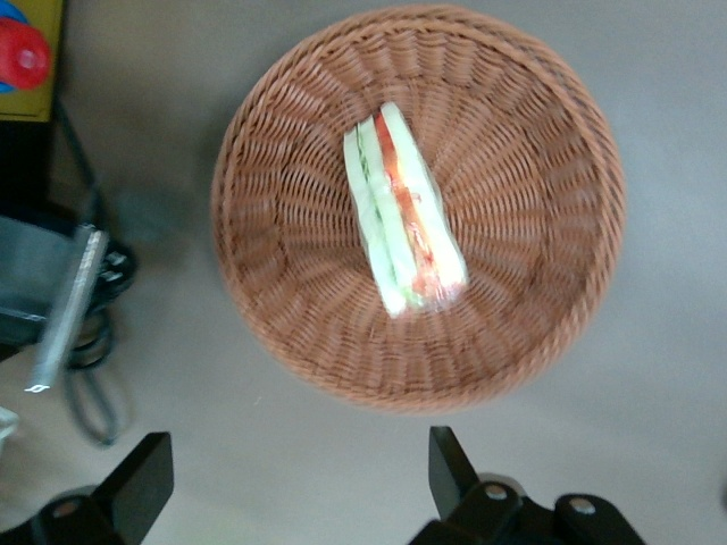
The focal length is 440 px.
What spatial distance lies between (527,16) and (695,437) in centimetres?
39.4

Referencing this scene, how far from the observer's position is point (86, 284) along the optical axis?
332mm

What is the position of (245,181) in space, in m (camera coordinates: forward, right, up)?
(0.331, -0.091, 0.073)

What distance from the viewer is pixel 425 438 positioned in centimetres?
43.3

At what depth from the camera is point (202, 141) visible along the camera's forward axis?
0.363 m

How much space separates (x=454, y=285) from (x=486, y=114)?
0.149 m

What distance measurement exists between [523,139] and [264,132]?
0.623ft

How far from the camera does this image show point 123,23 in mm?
341

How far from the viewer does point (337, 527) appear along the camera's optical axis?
479 millimetres

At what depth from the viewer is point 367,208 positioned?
284mm

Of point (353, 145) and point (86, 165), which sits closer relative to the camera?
point (353, 145)

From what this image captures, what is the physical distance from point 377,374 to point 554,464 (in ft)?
0.686

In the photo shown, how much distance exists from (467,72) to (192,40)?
212mm

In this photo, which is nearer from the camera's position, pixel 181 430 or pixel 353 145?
pixel 353 145

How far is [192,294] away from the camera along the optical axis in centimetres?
40.8

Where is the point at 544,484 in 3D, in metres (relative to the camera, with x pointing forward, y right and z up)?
(0.436, 0.177, -0.205)

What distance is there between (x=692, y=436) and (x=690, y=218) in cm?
20.7

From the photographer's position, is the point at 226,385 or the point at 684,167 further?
the point at 226,385

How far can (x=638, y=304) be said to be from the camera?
1.214 ft

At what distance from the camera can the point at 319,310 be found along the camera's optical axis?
0.386m

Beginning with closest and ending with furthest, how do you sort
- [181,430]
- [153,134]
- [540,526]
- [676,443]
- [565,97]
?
[540,526], [565,97], [153,134], [676,443], [181,430]

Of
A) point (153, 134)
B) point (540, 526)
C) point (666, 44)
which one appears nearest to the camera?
point (540, 526)

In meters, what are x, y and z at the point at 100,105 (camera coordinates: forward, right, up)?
(0.362, -0.220, 0.144)
